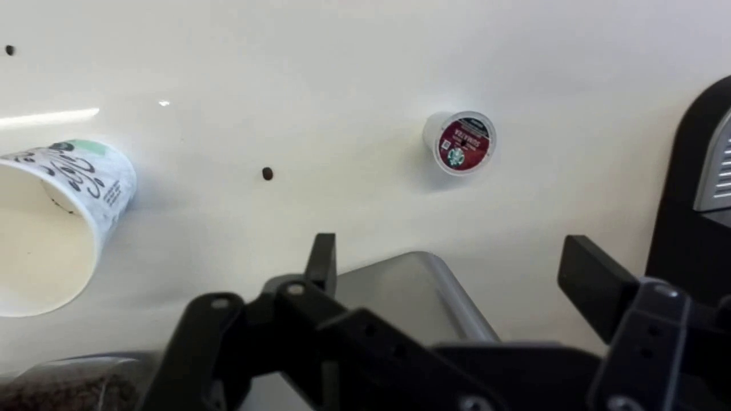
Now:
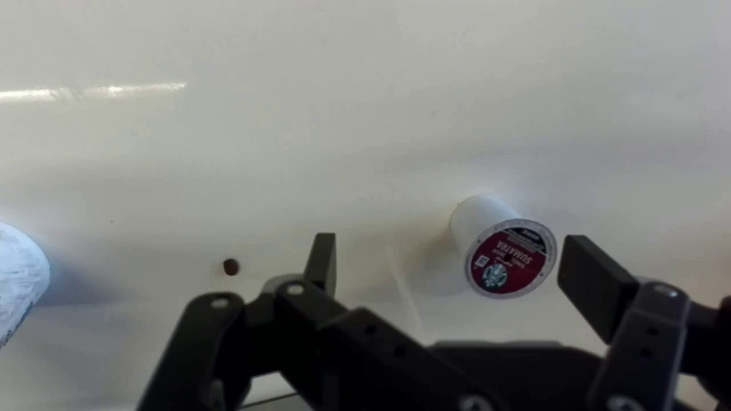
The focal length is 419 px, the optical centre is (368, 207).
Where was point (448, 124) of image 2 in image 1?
[415, 57]
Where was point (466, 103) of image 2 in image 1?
[427, 41]
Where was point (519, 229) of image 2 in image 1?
[469, 119]
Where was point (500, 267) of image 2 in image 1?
[459, 150]
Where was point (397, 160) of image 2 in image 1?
[382, 85]
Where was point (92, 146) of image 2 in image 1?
[172, 81]
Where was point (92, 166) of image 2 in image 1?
[172, 96]
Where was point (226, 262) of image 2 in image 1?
[263, 170]
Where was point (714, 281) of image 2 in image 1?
[620, 174]
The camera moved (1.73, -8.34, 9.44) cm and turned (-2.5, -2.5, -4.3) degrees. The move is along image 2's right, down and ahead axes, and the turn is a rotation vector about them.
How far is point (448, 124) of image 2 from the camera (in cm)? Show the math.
Match in image 1: (415, 57)
Lens distortion: small
Without the rotation = (415, 57) rotated by (2.5, 2.5, 4.3) degrees = (447, 40)
Disparity in y = 40 - 124 = -84 px
Pixels from centre = 40 - 207 = -167 px
Depth = (focal length × move down - pixels from centre × move ahead) / disparity = (419 × (-8.34) - (-167) × 9.44) / (-84) = (-3494.46 - (-1576.48)) / (-84) = -1917.98 / (-84) = 22.8 cm
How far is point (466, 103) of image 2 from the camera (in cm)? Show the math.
Match in image 1: (427, 41)
Lens distortion: small
Without the rotation = (427, 41) rotated by (2.5, 2.5, 4.3) degrees = (460, 24)
Disparity in y = 24 - 103 = -79 px
Pixels from centre = 24 - 207 = -183 px
Depth = (focal length × move down - pixels from centre × move ahead) / disparity = (419 × (-8.34) - (-183) × 9.44) / (-79) = (-3494.46 - (-1727.52)) / (-79) = -1766.94 / (-79) = 22.4 cm
